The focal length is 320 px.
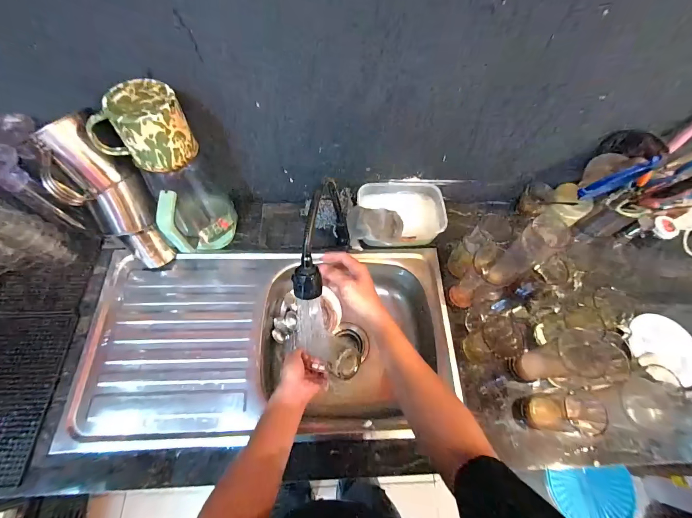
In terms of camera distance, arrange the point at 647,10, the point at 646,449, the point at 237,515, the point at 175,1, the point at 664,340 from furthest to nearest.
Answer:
the point at 664,340
the point at 646,449
the point at 647,10
the point at 175,1
the point at 237,515

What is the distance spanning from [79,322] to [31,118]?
0.40 meters

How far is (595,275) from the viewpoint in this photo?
0.77 m

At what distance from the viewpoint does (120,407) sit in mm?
592

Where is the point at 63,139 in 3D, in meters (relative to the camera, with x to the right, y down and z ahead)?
(-0.454, -0.192, 0.511)

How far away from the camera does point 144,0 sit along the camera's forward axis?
448 mm

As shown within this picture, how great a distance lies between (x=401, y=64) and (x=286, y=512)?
30.46 inches

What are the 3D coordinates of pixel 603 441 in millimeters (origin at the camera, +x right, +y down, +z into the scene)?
(526, 374, 651)

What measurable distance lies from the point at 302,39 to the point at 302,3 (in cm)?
4.6

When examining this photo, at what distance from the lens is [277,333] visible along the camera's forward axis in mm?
734

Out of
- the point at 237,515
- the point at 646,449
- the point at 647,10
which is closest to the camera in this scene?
the point at 237,515

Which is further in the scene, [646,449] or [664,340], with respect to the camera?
[664,340]

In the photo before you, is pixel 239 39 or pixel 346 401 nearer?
pixel 239 39

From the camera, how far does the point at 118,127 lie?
45.8 cm

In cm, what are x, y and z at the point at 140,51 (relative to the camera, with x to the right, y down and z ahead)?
(-32.8, -33.1, 50.8)

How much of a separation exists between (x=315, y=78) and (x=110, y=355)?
65.4 cm

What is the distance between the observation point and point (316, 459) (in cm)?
58.7

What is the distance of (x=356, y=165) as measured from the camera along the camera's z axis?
2.355 feet

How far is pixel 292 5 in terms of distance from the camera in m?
0.46

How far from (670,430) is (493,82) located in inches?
29.32

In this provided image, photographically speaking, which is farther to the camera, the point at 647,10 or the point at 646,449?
the point at 646,449

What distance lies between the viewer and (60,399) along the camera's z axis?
0.59 meters
